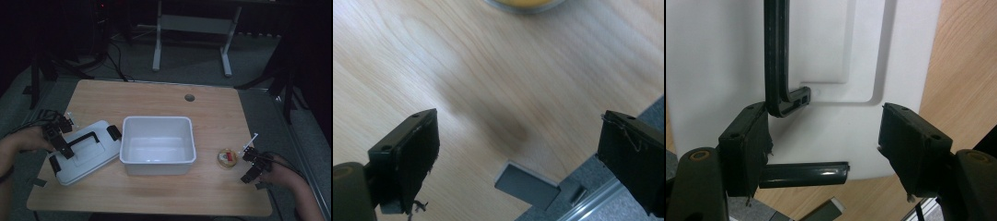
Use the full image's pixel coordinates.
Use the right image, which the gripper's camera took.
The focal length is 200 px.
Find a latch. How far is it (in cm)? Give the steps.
Position in the image: (802, 175)
Opposite edges: (804, 163), (804, 186)
Apparent size = 186 - 163 = 23 px
True size ≈ 1.8 cm
Distance from the camera = focal length · true size / apparent size = 200 · 1.8 / 23 = 15.7 cm
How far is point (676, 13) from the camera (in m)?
0.113
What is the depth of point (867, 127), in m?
0.148
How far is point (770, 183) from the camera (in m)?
0.147
